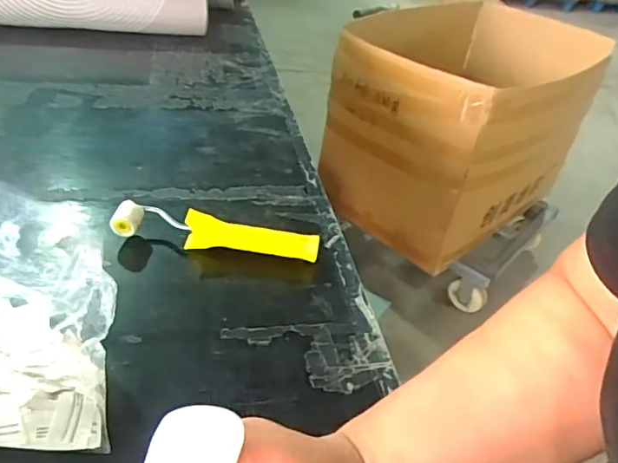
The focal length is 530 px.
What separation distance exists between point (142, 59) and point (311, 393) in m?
0.770

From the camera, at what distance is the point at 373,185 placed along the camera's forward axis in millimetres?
1570

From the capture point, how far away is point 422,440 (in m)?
0.297

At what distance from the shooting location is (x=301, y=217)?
0.597 meters

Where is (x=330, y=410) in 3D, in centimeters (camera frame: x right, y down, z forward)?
(1.6, 13.6, 40.1)

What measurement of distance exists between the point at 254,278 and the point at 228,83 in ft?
1.632

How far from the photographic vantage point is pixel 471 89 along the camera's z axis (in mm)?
1297

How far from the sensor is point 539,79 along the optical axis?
2121 millimetres

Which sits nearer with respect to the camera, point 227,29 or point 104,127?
point 104,127

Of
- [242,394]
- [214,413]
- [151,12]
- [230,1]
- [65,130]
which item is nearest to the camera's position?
[214,413]

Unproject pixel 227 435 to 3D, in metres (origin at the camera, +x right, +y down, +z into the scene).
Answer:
(-0.040, 0.101, 0.261)

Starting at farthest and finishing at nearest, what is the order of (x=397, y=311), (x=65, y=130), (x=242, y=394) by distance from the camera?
(x=397, y=311) → (x=65, y=130) → (x=242, y=394)

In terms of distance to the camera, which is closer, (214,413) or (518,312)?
(214,413)

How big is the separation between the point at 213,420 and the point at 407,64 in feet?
4.070

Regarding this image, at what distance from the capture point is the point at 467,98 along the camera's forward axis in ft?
4.334

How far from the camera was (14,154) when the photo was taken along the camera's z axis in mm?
634

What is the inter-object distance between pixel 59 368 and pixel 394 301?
1.592 m

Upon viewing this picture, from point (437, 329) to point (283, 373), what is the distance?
4.904ft

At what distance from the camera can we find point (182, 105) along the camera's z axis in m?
0.810

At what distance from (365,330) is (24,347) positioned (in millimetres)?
272

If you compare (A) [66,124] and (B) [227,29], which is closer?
(A) [66,124]

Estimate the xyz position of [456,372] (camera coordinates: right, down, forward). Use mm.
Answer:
(90, 86, 323)

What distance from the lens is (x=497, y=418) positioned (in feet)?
0.987
